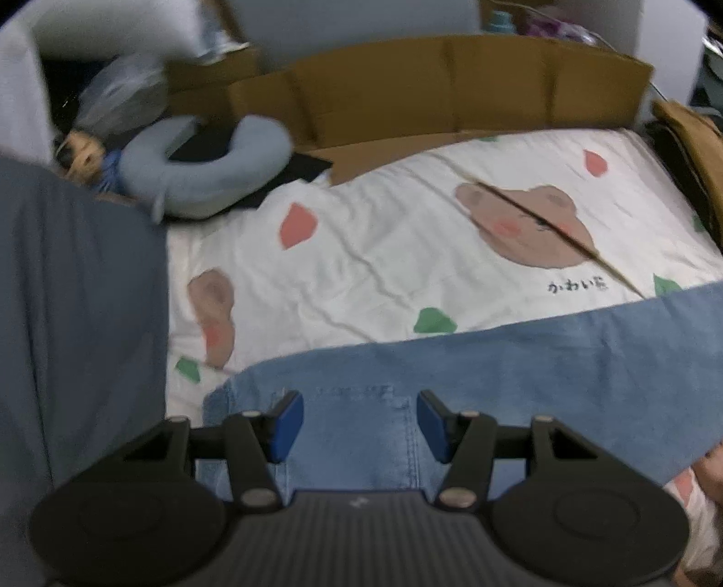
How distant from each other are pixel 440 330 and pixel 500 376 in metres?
0.086

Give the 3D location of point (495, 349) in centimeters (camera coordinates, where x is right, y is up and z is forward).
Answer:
(14.4, -5.9, 34.4)

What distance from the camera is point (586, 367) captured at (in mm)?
306

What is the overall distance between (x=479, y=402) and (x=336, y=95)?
0.550m

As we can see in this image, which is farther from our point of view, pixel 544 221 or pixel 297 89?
pixel 297 89

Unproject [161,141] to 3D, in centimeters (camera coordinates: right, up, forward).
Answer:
(-31.1, 23.8, 42.5)

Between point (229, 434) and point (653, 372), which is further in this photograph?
point (653, 372)

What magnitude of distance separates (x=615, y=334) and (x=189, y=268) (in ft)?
1.844

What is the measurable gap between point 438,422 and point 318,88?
0.607m

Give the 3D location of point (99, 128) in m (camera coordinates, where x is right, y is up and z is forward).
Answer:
(-0.453, 0.291, 0.405)

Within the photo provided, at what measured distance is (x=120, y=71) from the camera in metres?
0.348

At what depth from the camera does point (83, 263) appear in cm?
32.9

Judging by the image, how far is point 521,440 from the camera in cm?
8.0

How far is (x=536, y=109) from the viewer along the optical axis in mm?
496

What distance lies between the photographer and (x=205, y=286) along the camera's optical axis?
0.433 meters

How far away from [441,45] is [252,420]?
0.593 metres

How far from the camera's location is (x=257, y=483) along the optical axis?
61 mm

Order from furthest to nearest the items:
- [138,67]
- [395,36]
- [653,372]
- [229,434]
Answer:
[395,36], [138,67], [653,372], [229,434]

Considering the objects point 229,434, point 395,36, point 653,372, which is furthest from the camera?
point 395,36

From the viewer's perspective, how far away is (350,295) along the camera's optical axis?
41.6cm

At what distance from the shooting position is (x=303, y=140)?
61.5 centimetres

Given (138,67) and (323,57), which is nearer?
(138,67)

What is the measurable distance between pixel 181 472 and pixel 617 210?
0.565 metres
